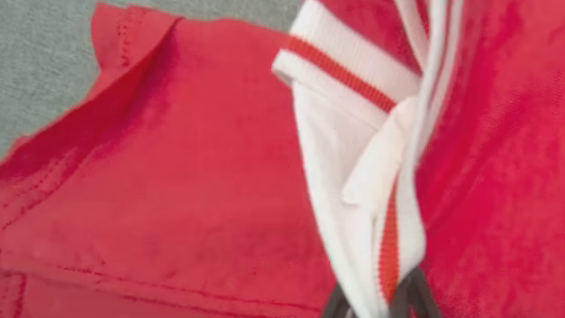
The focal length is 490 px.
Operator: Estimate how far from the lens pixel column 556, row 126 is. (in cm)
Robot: 12.4 cm
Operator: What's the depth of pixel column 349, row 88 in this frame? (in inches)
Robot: 4.2 in
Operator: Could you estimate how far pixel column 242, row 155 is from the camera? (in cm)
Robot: 15.6 cm
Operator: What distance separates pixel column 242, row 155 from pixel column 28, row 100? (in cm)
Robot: 10.5 cm
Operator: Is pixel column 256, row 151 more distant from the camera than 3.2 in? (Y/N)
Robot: Y
